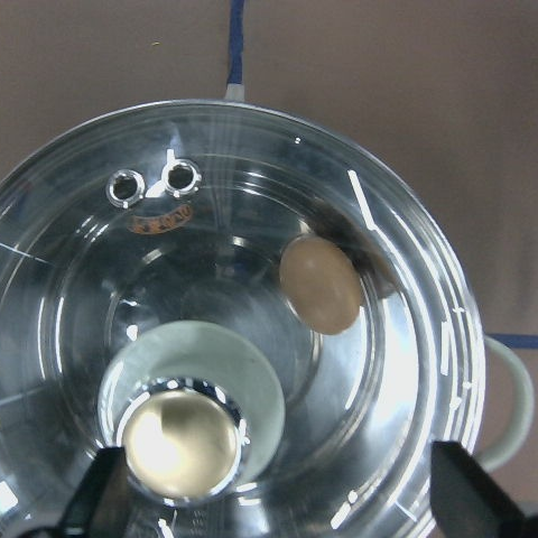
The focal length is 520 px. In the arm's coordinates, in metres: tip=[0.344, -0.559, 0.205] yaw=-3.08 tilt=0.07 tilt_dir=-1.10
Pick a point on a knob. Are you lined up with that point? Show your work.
Knob: at (177, 444)
Spot straight below the gripper: (271, 421)
Gap right in the picture ≈ -0.031 m
Gap up in the picture ≈ 0.001 m
Picture right, in the arm's axes = (cos(yaw), sin(yaw)) = (cos(-3.08), sin(-3.08)) = (-0.998, -0.062)
Picture up, in the arm's axes = (-sin(yaw), cos(yaw)) = (0.062, -0.998)
Move = gap right × picture right + gap up × picture up = -0.031 × (-0.998, -0.062) + 0.001 × (0.062, -0.998) = (0.031, 0.001) m
New position = tip + move = (0.344, -0.559) + (0.031, 0.001) = (0.375, -0.558) m
Length of the move = √(0.031² + 0.001²) = 0.031 m
Lined up (within 0.02 m)? 0.031 ≥ 0.02, so no
